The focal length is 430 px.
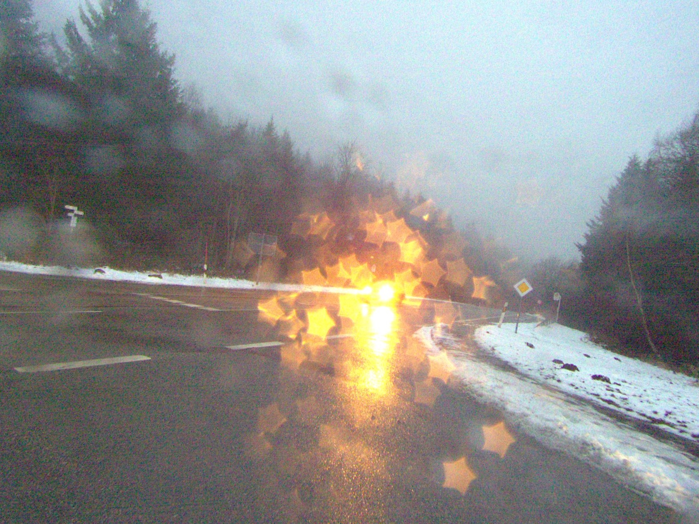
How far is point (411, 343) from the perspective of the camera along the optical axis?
36.0 feet

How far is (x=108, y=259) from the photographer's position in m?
23.7

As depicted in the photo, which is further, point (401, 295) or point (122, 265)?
point (401, 295)

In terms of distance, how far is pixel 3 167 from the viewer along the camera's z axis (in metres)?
29.4

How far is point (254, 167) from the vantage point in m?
31.4

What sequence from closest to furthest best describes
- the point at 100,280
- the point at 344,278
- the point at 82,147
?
the point at 100,280
the point at 82,147
the point at 344,278

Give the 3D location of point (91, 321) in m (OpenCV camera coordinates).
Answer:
(-4.77, 1.07, 8.20)

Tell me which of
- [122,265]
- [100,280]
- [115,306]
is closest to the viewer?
[115,306]

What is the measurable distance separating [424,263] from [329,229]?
19.7 m

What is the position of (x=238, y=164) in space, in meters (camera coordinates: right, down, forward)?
(-9.13, -7.76, 36.31)

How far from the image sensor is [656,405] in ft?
21.0

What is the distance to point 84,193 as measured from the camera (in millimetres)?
32106

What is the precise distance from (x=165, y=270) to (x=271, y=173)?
14.6m

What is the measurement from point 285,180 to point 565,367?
105 ft

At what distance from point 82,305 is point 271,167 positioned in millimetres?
23862

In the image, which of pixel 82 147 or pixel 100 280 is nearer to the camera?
pixel 100 280

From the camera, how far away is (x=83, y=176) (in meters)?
32.8

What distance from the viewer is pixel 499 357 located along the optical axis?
32.9 ft

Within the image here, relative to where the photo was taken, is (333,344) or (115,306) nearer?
(333,344)

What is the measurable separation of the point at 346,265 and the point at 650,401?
160ft

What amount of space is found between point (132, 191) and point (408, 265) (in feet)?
140

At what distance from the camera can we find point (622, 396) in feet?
22.9

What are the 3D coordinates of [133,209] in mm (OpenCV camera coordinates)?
(-15541, -3617, 32001)
